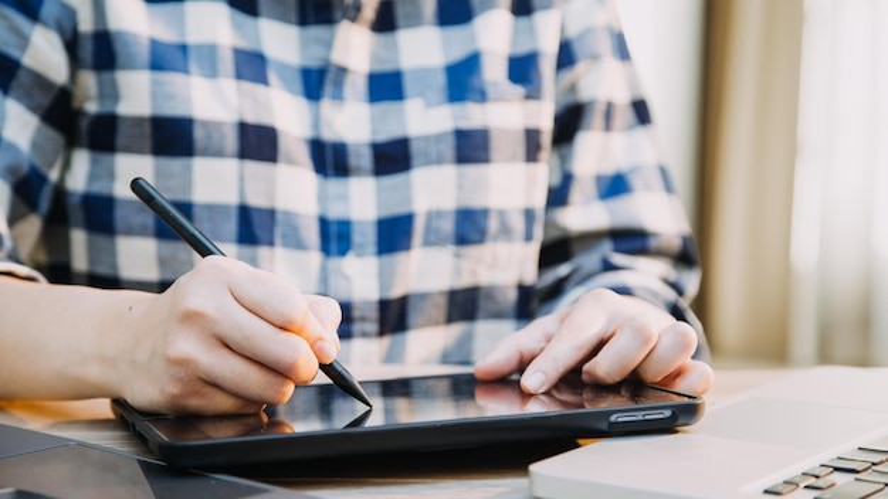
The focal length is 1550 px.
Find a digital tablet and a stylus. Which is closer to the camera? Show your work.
Digital tablet: at (410, 420), depth: about 60.5 cm
Stylus: at (212, 248), depth: about 69.1 cm
Depths: 60.5 < 69.1
Answer: digital tablet
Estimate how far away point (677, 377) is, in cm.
74.3
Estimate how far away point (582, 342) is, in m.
0.733
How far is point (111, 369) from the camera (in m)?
0.695
